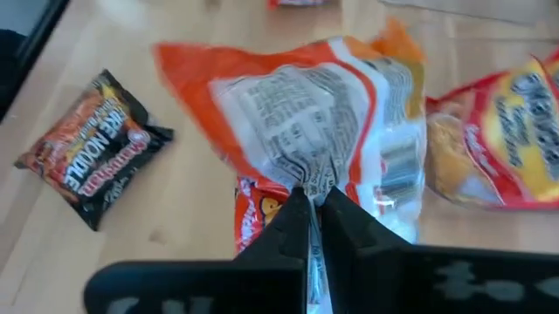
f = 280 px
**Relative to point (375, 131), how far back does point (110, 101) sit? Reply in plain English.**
The distance from the camera to point (110, 101) minus the distance to point (375, 131) comes out to 197 millimeters.

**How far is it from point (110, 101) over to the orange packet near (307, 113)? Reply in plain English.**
Measured in 3D, the distance from point (110, 101) to the orange packet near (307, 113) is 295 millimeters.

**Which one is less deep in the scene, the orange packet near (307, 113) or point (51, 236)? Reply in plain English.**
Between the orange packet near (307, 113) and point (51, 236), the one closer to the camera is the orange packet near (307, 113).

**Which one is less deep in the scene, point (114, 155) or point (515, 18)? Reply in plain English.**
Of point (114, 155) and point (515, 18), the one in front from the camera's view is point (114, 155).

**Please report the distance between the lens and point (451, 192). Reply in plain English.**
Point (451, 192) appears at a camera distance of 275 millimeters.

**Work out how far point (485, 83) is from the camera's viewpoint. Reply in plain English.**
In this image, the depth of point (485, 83) is roughly 282 millimeters.

